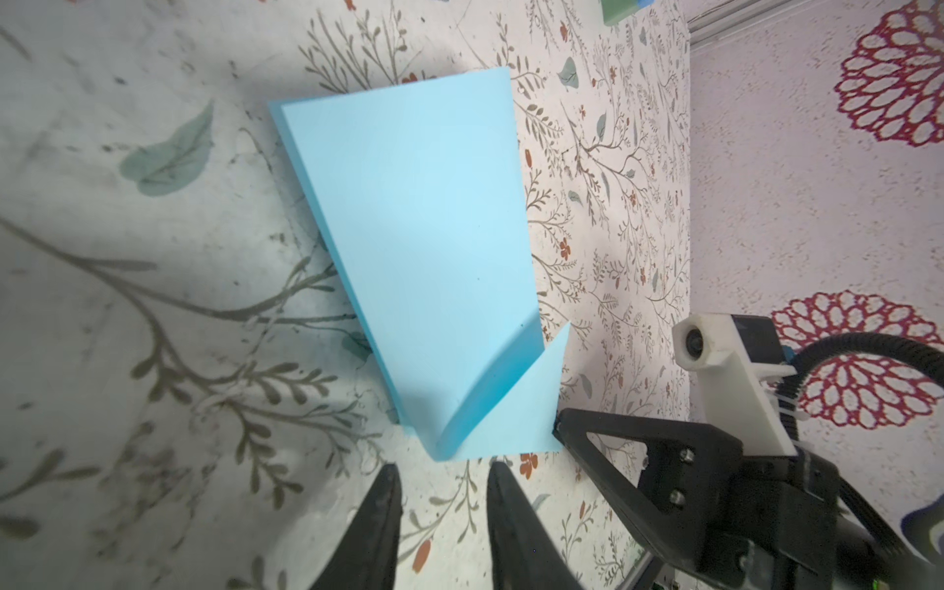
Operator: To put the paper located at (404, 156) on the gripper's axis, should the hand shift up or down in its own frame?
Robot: Up
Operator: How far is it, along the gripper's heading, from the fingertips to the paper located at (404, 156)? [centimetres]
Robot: Approx. 3.8 cm
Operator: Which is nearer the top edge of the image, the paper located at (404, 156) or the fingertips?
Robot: The paper located at (404, 156)
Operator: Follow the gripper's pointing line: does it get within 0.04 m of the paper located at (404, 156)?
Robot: No
